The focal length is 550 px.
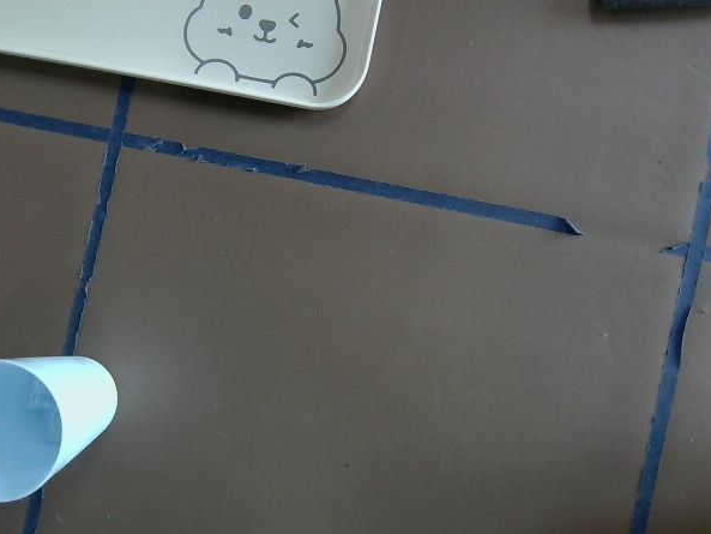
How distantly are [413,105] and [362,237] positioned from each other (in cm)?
9.5

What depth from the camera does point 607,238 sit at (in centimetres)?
36.1

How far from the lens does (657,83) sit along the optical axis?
1.182 ft

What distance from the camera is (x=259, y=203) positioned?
0.375 meters

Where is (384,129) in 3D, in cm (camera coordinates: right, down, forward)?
(1.9, -9.3, 37.1)

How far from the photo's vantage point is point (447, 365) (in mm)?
367

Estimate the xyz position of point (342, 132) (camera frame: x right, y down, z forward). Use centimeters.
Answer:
(-0.9, -9.1, 37.2)

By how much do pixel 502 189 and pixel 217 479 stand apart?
0.272 metres

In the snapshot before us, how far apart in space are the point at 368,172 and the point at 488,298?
115 mm

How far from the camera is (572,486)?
1.185 ft

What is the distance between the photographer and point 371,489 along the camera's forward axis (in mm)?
369

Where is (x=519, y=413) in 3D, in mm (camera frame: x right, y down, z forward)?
(107, 95, 364)

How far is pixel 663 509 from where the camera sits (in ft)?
1.172

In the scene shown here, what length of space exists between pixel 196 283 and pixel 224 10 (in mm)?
189

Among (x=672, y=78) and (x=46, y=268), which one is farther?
(x=46, y=268)

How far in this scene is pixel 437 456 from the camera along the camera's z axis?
0.367 meters

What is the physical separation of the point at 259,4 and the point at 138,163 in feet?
0.450

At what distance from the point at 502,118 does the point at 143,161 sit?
0.245 meters

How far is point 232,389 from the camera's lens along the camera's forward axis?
375mm
